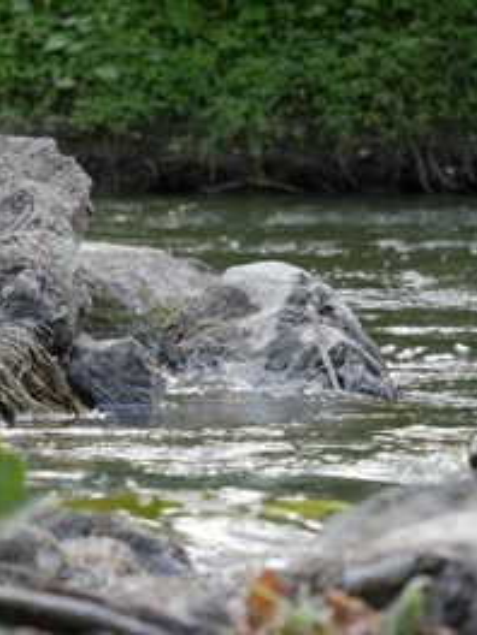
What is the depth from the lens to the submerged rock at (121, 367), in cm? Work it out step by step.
Opposite edges: (66, 375), (161, 375)
Real size parallel to the image plane ~ 31.3 cm
Size in the image = 161 - 66 = 95 px
Focal length ~ 3010 px
Depth = focal length * real size / size in the image = 3010 * 31.3 / 95 = 991.7 cm
